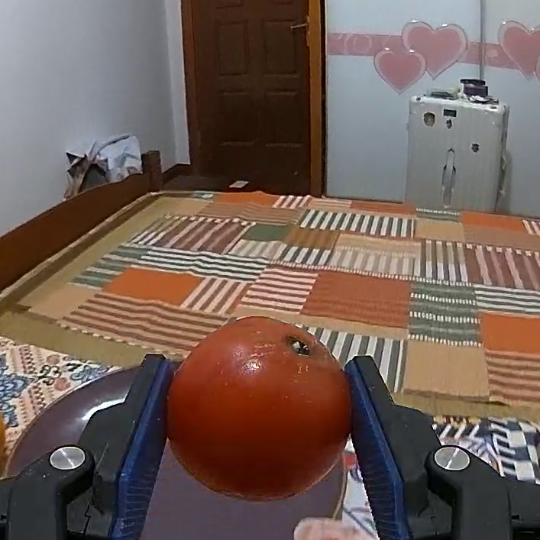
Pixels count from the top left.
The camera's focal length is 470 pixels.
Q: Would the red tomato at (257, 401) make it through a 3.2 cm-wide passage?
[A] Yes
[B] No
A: [B]
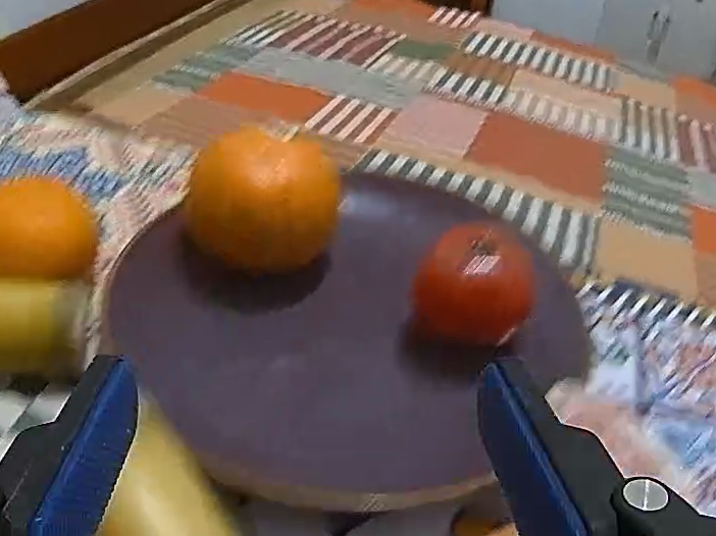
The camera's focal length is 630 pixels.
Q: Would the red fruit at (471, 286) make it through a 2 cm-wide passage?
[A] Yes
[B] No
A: [B]
